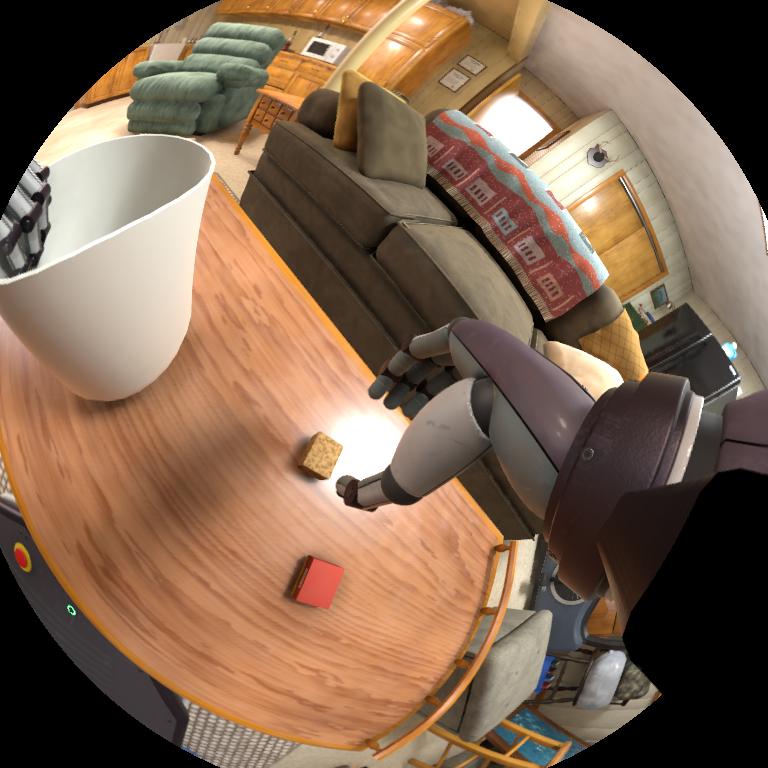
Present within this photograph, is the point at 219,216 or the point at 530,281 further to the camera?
the point at 530,281

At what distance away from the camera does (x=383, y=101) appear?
36.5 cm

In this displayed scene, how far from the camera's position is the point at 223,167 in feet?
2.723

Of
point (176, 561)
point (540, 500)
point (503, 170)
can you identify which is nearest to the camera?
point (540, 500)

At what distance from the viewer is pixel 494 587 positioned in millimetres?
817

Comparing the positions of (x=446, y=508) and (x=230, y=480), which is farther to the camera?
(x=446, y=508)

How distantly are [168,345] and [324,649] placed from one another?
0.366 metres

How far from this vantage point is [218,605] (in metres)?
0.143

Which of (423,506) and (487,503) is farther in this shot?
(487,503)

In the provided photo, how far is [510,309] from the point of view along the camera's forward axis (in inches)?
25.37

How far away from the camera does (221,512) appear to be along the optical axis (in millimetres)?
195

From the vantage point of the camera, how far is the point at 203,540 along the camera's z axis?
170 mm

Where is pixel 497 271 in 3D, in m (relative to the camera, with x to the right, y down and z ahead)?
(0.395, -0.392, 0.755)

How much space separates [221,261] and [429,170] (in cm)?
89.5

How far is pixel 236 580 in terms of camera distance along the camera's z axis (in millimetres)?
170

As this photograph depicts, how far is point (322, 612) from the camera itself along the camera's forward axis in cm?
19.9

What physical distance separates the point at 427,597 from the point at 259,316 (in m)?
0.472

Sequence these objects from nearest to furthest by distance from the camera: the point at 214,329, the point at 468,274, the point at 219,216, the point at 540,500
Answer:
the point at 540,500 → the point at 214,329 → the point at 219,216 → the point at 468,274

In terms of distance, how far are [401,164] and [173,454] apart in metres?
0.836

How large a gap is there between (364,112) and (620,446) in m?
0.815

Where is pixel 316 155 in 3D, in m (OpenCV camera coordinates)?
(-0.191, -0.647, 0.485)

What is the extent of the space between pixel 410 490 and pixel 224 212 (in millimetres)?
524

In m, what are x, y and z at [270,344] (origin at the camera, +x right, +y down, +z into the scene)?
(-0.147, -0.051, 0.300)
